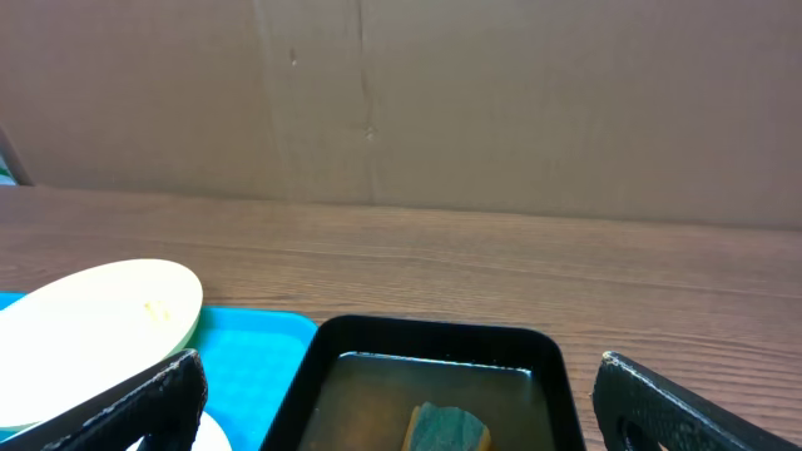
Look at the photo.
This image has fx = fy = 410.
Q: Determine if the end effector, advanced 8 centimetres along its pointing direction, would still be short of the tray at (x=385, y=363).
A: Yes.
Q: Looking at this frame, should the TCP go left to align with the tray at (x=385, y=363)?
A: Yes.
Q: gripper has to go left to reach the white plate at (x=102, y=323)?
A: Yes.
Q: how far do I still have to push forward to be even with the white plate at (x=102, y=323)
Give it in centimeters. No need to be exact.
A: For the fingertips to be even with the white plate at (x=102, y=323), the arm must advance 23 centimetres.
